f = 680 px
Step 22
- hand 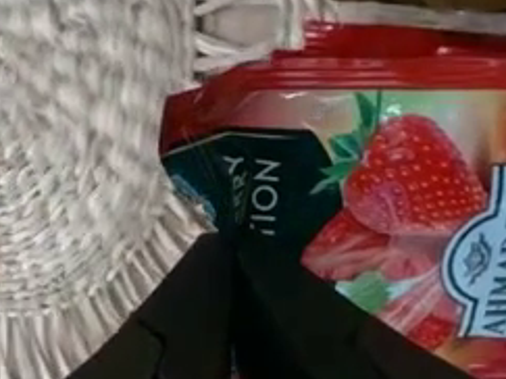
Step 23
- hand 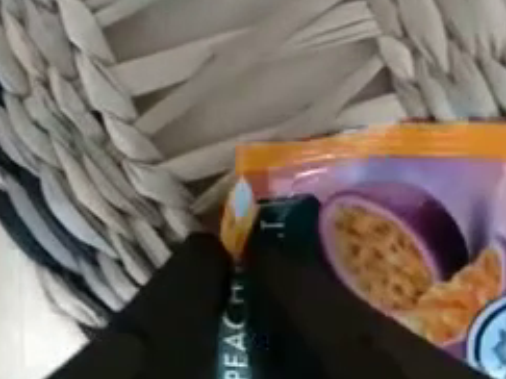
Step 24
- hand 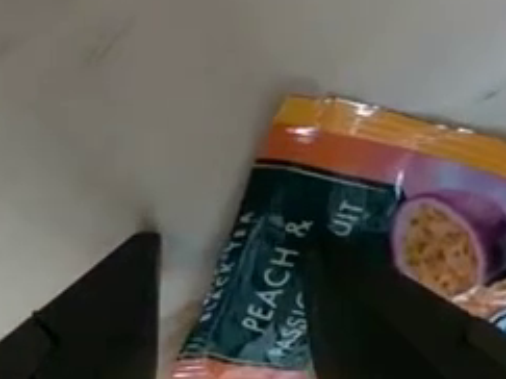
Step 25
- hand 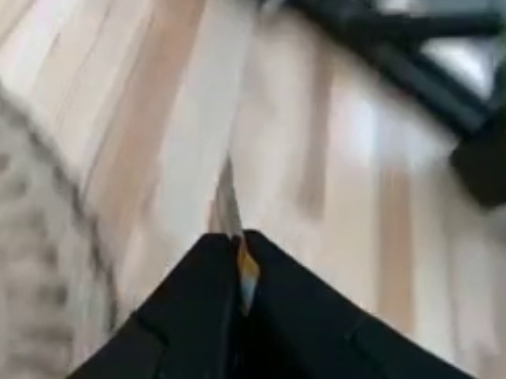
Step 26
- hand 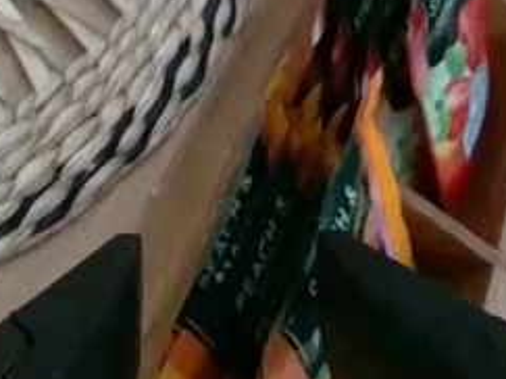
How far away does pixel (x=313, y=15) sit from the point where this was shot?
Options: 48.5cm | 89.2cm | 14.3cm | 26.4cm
14.3cm

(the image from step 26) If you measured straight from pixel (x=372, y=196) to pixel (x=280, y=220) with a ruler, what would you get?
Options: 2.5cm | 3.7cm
2.5cm

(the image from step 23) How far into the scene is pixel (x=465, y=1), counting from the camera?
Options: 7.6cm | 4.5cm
7.6cm

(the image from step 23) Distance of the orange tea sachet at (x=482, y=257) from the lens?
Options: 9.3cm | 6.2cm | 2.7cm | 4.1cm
9.3cm

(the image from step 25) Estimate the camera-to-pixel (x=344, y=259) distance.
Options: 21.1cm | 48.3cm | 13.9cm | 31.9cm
48.3cm

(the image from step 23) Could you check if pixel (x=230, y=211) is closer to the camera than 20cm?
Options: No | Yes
Yes

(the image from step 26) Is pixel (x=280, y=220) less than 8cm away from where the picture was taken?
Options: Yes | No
No

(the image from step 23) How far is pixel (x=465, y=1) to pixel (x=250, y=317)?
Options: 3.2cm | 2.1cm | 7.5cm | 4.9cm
4.9cm

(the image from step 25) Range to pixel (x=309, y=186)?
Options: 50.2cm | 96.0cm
50.2cm

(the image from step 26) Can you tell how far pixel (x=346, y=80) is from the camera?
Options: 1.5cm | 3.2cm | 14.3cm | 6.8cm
14.3cm

